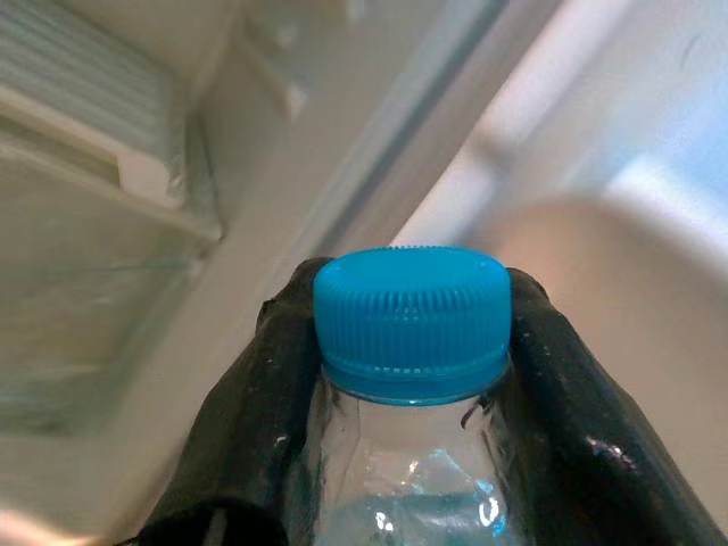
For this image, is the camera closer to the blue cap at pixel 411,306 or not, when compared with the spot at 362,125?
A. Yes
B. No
A.

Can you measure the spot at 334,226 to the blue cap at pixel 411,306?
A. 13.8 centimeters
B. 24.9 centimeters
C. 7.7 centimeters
A.

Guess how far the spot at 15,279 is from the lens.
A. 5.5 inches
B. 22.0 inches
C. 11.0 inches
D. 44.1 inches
C.

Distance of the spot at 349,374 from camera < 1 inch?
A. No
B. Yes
A.

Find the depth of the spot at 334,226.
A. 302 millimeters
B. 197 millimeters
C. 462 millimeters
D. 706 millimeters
B.

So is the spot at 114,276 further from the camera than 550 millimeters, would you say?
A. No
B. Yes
A.

